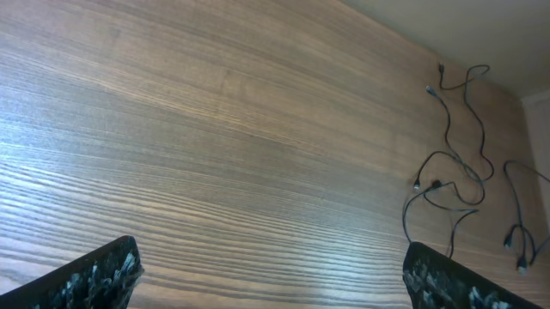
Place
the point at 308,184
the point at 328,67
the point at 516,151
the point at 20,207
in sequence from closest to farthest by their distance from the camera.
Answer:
the point at 20,207, the point at 308,184, the point at 328,67, the point at 516,151

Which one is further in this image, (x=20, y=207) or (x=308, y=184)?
(x=308, y=184)

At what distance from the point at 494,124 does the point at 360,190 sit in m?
0.558

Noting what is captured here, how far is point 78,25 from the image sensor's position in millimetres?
382

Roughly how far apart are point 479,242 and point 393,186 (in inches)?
10.95

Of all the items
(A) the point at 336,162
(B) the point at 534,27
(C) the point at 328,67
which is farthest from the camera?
(B) the point at 534,27

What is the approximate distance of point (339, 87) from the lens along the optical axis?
56.2cm

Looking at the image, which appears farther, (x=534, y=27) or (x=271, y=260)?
(x=534, y=27)

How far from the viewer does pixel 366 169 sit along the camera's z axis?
1.765ft

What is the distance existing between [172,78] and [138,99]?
59mm

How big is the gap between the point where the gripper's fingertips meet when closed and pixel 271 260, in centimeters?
34.2

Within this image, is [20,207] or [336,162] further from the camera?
[336,162]

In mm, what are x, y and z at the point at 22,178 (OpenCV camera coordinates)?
(-289, 27, 316)

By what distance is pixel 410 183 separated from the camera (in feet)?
1.905

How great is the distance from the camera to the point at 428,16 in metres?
0.657

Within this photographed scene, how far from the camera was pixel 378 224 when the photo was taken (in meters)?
0.517

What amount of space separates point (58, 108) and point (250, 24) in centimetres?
33.2

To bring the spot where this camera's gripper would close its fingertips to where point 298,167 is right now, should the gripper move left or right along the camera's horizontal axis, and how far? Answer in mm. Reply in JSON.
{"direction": "right", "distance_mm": 40}

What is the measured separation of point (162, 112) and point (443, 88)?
0.690 metres

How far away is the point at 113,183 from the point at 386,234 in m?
0.461

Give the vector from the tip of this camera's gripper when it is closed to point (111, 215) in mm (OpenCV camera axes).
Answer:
(-203, 41, 248)

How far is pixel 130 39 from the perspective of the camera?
0.408 metres

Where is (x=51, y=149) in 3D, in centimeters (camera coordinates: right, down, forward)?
(-27.1, -0.6, 33.4)

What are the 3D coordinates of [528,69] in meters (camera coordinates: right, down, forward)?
(0.713, -0.243, 0.778)

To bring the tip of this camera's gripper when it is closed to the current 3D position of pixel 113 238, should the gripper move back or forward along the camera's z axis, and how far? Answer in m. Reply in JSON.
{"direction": "forward", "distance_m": 0.243}

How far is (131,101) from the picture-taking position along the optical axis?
387 millimetres

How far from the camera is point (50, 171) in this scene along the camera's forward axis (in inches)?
12.90
